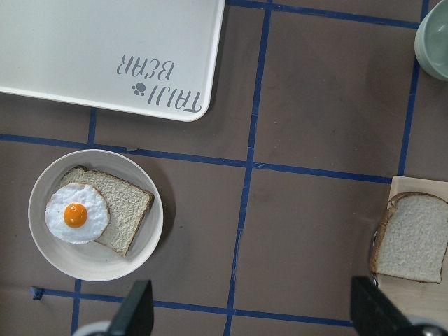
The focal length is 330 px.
Q1. What distance is the bread at (409, 248) from the robot's fingertips? Tell me briefly.
A1. Estimated at 443 millimetres.

Q2. Before grasping the plate at (91, 262), does the gripper need to go left? Yes or no?
A2. yes

Q3. Please say whether the fried egg at (77, 211) lies to the right of the robot's hand. Yes or no?
A3. no

